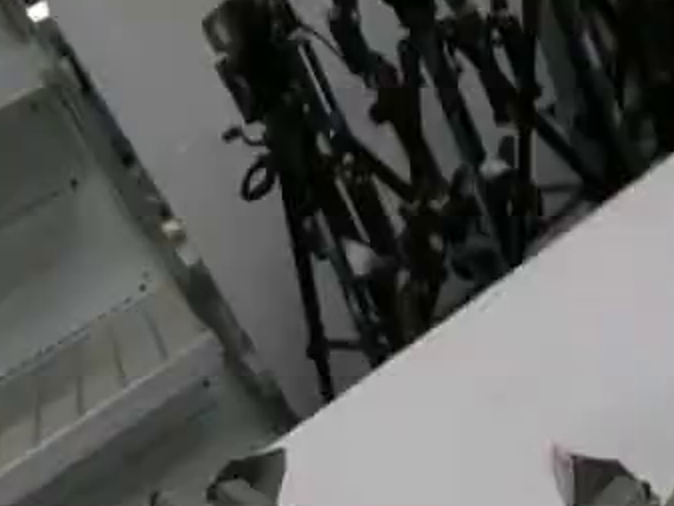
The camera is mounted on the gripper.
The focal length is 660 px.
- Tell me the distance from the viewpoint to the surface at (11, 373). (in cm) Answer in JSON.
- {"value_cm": 106.2}
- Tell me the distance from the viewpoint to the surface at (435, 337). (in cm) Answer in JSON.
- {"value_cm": 41.8}
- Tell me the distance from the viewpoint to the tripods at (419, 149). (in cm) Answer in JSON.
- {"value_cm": 100.4}
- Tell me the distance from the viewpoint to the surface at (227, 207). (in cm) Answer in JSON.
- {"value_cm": 132.3}
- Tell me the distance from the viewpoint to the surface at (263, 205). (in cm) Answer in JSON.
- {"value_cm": 133.9}
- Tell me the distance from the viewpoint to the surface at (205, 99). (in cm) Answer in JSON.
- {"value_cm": 130.3}
